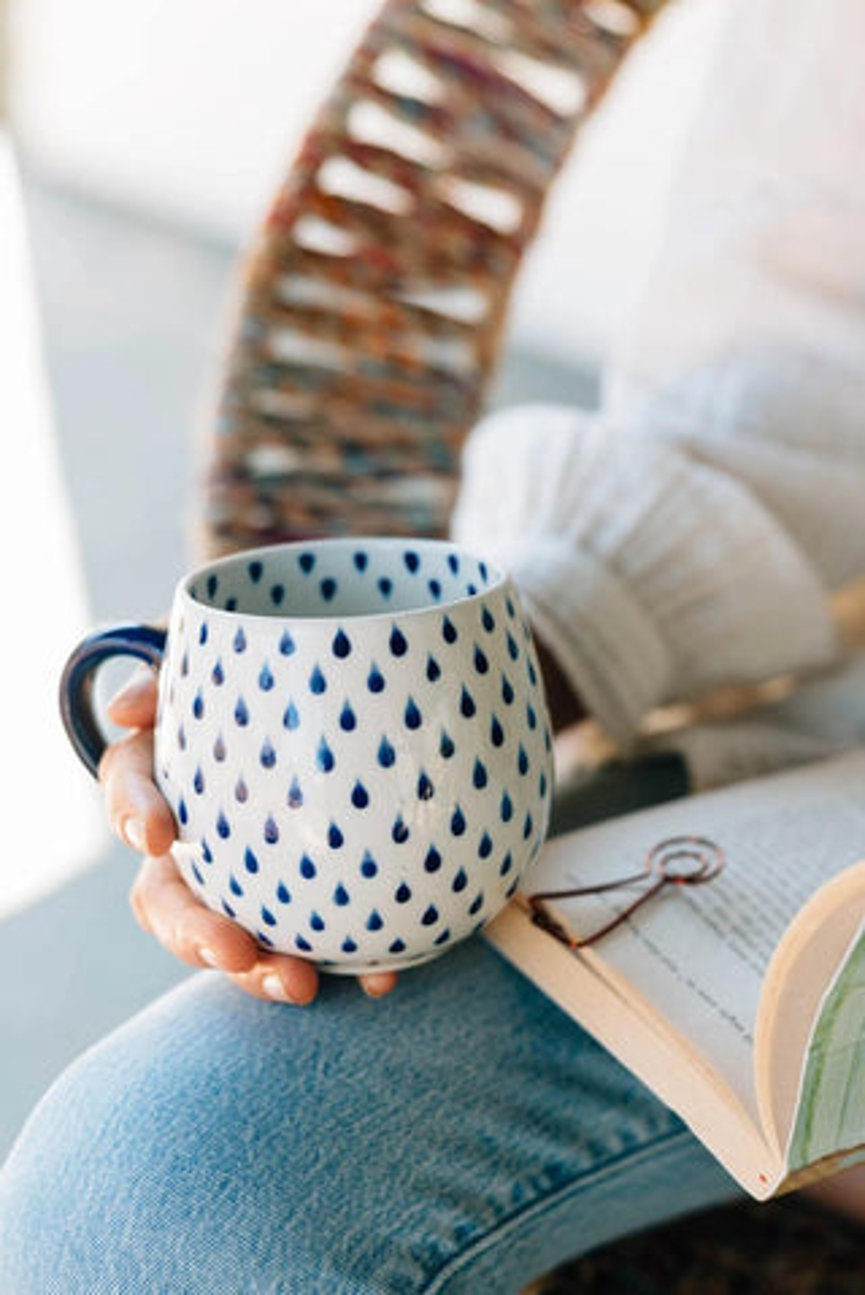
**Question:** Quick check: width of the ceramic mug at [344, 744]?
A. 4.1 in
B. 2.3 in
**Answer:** A

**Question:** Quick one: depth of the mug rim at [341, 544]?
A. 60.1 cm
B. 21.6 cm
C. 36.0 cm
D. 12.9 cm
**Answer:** A

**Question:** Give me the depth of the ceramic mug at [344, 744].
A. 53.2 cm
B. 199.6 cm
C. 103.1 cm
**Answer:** A

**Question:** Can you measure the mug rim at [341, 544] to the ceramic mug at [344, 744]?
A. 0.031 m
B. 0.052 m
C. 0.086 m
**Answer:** C

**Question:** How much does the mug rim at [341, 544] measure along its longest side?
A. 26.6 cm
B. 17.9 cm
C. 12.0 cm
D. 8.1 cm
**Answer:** D

